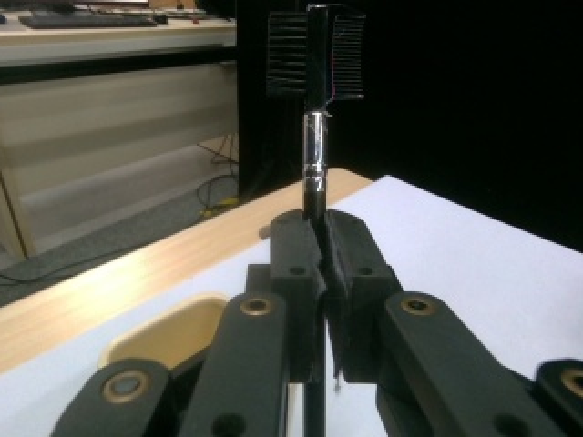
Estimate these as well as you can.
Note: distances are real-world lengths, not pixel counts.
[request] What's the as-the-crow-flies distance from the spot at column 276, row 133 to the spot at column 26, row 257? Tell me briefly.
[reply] Approximately 1.0 meters.
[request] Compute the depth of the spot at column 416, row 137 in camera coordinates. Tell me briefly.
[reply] Approximately 1.1 meters.
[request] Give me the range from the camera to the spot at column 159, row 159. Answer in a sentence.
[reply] I'd say 2.0 meters.
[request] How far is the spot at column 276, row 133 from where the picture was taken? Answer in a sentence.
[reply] That's 1.5 meters.
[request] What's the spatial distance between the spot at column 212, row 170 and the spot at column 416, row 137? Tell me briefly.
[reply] Somewhere around 1.3 meters.
